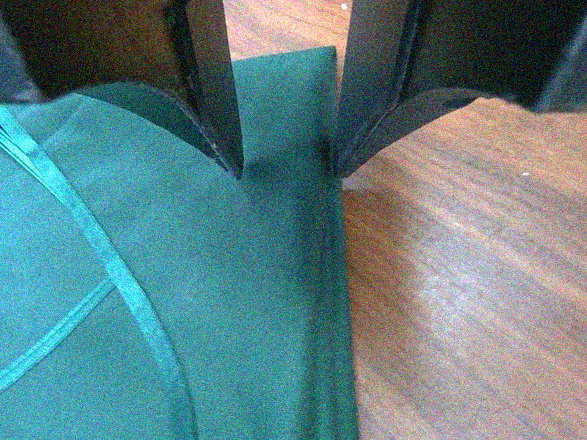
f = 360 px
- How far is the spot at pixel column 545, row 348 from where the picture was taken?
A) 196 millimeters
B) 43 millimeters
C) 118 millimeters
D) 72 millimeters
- C)
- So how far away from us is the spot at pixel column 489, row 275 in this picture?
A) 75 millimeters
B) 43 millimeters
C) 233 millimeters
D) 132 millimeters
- D)
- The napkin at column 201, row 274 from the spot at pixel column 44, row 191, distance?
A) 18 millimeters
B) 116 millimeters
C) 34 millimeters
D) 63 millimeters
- B)
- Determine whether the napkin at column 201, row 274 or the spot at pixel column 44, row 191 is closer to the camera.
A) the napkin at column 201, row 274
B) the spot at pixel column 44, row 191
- A)
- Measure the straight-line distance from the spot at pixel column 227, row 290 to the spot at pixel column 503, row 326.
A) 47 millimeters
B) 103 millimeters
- B)
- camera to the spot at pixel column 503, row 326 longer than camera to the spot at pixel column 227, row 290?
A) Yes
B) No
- B)
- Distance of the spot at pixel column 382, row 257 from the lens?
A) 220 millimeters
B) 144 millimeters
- B)
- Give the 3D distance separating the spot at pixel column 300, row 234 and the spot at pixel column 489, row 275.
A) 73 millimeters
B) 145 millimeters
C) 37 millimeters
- A)
